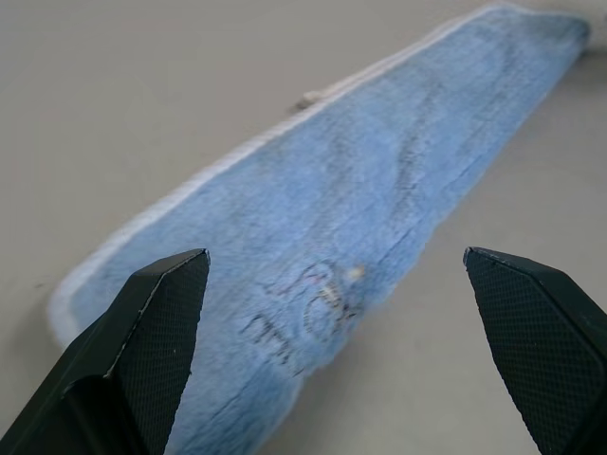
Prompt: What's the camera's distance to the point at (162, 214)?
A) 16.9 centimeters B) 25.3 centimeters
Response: A)

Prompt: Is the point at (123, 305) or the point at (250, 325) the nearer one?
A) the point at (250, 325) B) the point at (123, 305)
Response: B)

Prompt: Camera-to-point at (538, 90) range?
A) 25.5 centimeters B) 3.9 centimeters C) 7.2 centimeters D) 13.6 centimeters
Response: A)

